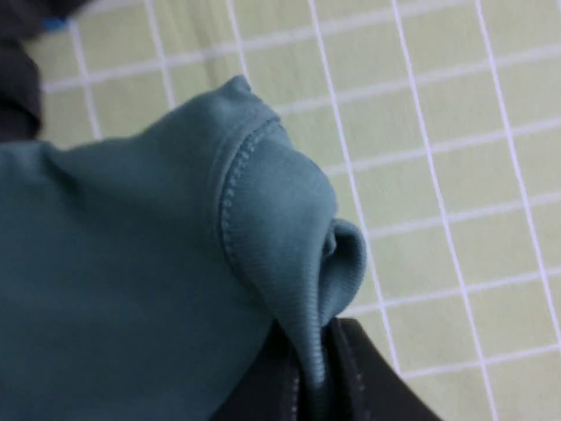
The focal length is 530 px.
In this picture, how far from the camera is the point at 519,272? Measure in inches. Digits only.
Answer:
12.7
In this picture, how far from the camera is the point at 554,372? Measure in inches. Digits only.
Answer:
12.5
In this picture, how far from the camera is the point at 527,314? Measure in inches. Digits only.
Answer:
12.6
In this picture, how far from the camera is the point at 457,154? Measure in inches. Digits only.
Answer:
13.0
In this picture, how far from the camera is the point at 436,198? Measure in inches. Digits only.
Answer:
12.9
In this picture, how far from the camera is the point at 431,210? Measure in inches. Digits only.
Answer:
12.9
